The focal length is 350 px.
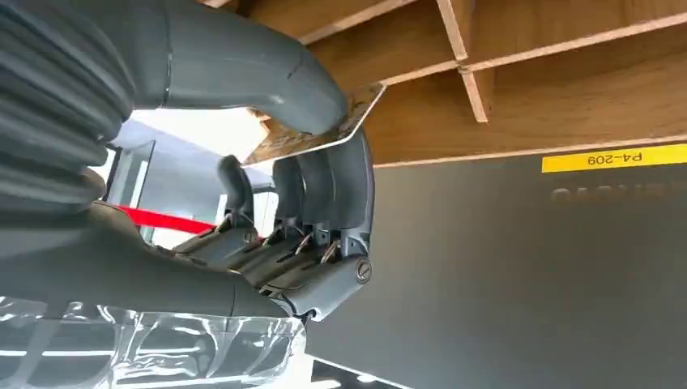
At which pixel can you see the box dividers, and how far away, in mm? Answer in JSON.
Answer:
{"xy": [526, 97], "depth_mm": 119}

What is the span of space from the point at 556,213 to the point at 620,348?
2.55 inches

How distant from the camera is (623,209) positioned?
16.1cm

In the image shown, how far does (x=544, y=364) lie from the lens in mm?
148

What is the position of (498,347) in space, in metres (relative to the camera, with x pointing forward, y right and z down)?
(0.160, 0.071, 0.069)

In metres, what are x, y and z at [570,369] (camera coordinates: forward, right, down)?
(0.142, 0.093, 0.071)

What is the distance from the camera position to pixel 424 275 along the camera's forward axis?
198 mm

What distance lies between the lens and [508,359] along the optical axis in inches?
6.13

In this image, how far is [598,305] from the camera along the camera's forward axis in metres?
0.148

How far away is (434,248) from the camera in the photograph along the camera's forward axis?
0.203 metres

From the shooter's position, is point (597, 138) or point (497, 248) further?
point (497, 248)

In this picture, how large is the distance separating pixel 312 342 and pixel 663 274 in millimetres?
177

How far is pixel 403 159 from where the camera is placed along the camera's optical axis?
0.141m

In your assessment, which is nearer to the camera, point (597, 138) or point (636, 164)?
point (597, 138)

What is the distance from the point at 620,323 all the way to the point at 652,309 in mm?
12

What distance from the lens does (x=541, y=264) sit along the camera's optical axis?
0.550 ft

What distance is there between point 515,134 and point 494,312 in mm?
94

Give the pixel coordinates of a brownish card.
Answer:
[326, 138]

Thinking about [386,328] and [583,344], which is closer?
[583,344]
